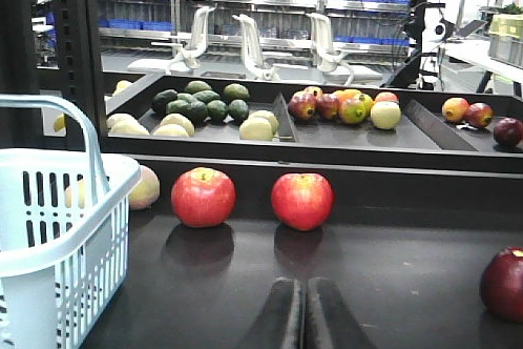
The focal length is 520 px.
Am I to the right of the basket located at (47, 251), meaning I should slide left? Yes.
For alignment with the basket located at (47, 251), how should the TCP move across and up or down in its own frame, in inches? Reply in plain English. Shift 7.7 inches to the left and 4.8 inches down.
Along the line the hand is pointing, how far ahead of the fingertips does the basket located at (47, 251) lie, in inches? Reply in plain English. Close to 10.5 inches.
